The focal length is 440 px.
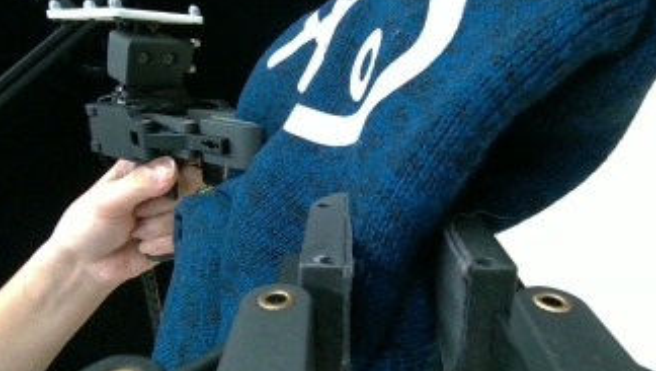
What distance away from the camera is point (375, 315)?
3.40 inches

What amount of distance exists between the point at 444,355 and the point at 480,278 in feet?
0.073

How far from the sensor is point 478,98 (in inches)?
3.02

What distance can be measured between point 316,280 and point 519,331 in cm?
3.1

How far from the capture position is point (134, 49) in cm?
27.3

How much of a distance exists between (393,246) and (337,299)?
19mm

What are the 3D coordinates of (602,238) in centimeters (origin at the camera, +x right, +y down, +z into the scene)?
(19.9, 3.8, 30.9)

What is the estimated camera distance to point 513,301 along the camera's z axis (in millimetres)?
68

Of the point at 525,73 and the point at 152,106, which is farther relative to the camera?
the point at 152,106

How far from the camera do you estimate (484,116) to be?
0.253 feet

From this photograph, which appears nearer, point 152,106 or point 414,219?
point 414,219

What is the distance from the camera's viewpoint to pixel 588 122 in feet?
0.294

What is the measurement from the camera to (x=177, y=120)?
0.810ft

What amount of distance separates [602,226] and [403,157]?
0.986ft

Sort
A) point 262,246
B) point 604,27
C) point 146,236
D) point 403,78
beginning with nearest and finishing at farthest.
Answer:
point 604,27, point 403,78, point 262,246, point 146,236

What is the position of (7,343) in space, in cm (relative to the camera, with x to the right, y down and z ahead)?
(-23.5, 11.6, 32.6)

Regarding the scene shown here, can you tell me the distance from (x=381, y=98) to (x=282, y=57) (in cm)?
11.5

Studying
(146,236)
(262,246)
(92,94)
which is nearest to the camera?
(262,246)

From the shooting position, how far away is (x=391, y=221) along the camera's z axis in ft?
0.274

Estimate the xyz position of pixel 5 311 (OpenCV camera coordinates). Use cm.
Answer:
(-23.2, 9.1, 32.1)

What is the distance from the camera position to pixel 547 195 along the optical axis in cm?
9.8

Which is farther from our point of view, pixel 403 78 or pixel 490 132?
pixel 403 78
